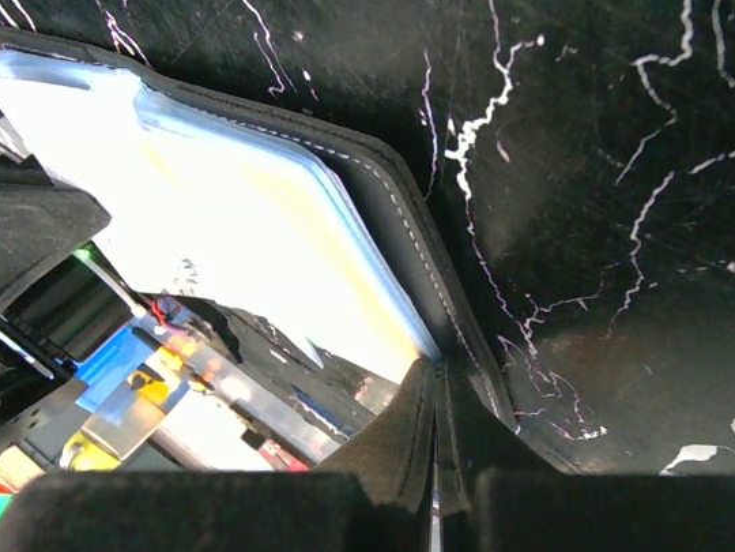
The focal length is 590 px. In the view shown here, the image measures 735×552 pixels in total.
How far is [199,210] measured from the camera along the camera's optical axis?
0.482ft

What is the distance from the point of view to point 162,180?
0.482 feet

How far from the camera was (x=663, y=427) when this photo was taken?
0.348 feet

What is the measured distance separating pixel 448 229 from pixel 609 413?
53 millimetres

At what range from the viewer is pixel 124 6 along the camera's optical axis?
4.87 inches

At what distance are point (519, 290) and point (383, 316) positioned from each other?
1.31 inches

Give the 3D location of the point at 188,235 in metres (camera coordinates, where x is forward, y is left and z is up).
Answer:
(0.169, 0.048, 0.011)

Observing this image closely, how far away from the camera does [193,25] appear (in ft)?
0.363

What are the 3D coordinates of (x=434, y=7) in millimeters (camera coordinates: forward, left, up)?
(69, -8, 31)

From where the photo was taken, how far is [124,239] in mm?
206

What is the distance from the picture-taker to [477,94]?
7.5 centimetres

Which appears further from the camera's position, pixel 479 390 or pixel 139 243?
pixel 139 243

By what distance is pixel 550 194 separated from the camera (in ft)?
0.261

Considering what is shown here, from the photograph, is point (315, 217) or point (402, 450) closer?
point (402, 450)

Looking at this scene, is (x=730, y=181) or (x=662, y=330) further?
(x=662, y=330)

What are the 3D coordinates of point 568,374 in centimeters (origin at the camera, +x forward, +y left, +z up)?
(11.6, -4.1, -2.0)

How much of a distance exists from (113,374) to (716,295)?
31.36 inches

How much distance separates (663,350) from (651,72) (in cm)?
4.9

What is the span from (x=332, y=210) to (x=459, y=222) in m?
0.022

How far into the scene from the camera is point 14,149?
1.108ft

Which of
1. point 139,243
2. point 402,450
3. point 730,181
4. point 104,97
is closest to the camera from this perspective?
point 730,181

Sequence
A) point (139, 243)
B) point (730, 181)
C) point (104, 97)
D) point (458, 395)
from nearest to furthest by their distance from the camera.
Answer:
point (730, 181), point (458, 395), point (104, 97), point (139, 243)

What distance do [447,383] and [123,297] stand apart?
32.0 centimetres
